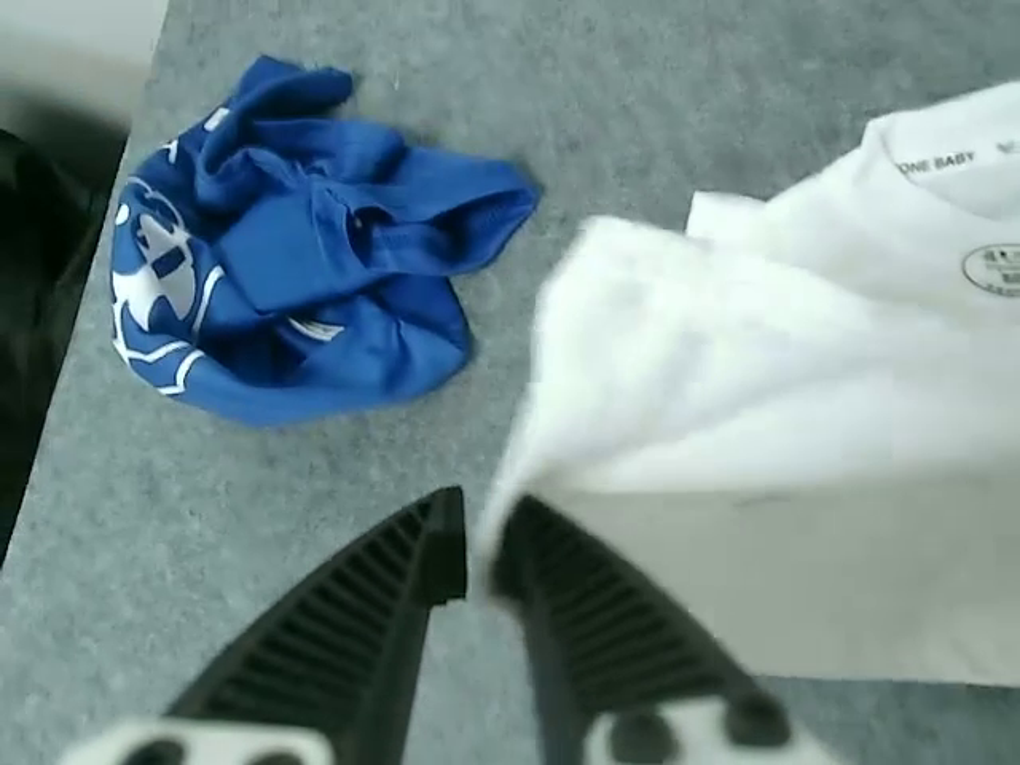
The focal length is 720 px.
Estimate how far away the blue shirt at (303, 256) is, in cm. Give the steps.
True span ≈ 13.0 cm
Endpoints: (232, 418), (362, 122)
Apparent span = √((362 - 232)² + (418 - 122)²) = 323 px
Distance = focal length · true span / apparent span = 720 · 13.0 / 323 = 29.0 cm
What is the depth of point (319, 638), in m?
0.093
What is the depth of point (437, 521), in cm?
12.1
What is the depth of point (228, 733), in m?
0.075
